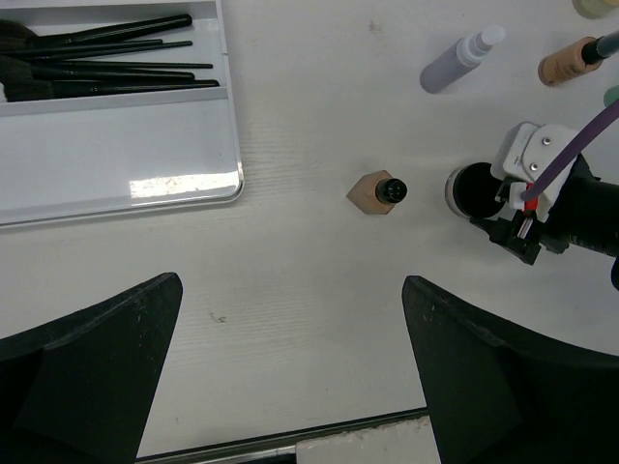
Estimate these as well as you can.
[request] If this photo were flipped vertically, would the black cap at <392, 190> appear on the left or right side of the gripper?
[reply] right
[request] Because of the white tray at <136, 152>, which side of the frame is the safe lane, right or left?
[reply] right
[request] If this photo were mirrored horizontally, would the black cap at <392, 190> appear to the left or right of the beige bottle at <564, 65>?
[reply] right
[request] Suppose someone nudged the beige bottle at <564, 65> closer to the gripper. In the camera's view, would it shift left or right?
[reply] left
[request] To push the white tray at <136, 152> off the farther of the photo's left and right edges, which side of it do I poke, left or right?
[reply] left
